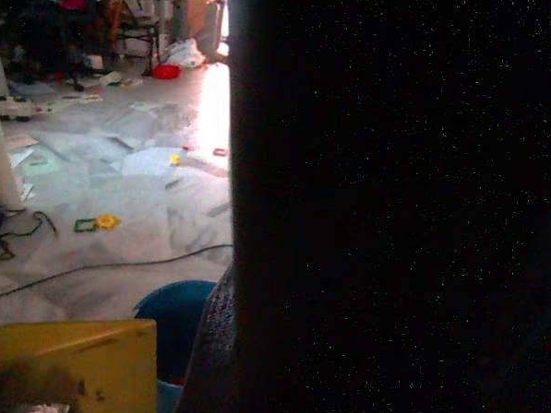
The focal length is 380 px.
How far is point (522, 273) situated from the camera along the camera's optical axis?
56mm

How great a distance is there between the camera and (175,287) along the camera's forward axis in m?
0.802

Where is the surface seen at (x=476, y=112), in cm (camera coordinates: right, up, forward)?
(3.0, 1.4, 5.5)

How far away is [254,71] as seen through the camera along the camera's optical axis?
0.189 ft

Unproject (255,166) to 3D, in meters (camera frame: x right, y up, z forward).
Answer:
(-0.003, 0.006, 0.060)

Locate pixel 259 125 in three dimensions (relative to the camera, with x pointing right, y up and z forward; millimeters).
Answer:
(-2, 13, 59)

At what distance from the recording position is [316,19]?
2.16 inches

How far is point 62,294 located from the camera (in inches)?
41.28

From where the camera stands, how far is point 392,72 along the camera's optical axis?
0.183 feet

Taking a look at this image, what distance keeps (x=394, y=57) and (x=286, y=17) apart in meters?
0.017

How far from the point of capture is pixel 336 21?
55 millimetres

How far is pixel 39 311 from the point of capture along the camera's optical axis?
3.271 ft

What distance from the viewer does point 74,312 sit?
1.004 m
